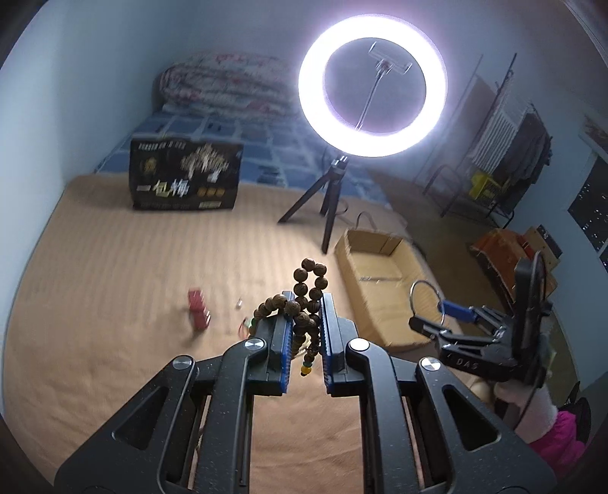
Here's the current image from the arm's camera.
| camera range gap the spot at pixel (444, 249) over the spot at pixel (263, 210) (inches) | 33 |
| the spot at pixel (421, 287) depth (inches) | 18 |
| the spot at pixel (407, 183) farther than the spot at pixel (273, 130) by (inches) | 40 |
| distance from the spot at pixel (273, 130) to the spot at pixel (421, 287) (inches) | 35 |
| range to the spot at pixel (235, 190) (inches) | 19 |
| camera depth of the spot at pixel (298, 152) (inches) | 35 |
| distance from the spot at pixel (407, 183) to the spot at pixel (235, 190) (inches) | 77 |
